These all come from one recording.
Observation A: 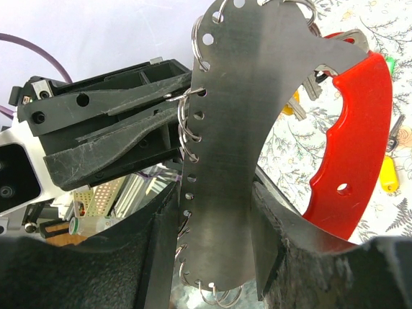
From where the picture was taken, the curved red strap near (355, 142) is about 11.8 centimeters away.
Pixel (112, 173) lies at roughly 19.6 centimeters from the camera.
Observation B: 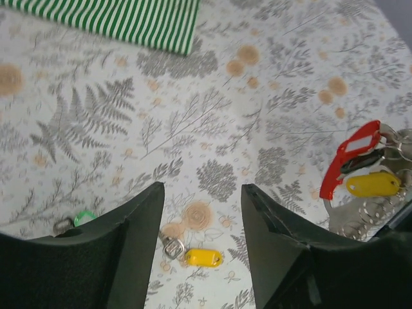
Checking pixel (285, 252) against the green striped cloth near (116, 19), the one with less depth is pixel (285, 252).
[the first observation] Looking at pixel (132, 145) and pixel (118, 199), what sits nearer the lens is pixel (132, 145).
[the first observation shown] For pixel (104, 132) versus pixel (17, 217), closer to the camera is pixel (104, 132).
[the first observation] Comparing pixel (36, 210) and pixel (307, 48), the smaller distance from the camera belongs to pixel (307, 48).
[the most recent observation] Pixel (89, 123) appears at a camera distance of 34.1 centimeters.
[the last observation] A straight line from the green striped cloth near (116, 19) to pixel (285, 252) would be 42.4 centimeters long.
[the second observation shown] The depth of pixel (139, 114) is 36.1 centimeters.
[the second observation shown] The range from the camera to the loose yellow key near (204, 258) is 32.5 centimeters.
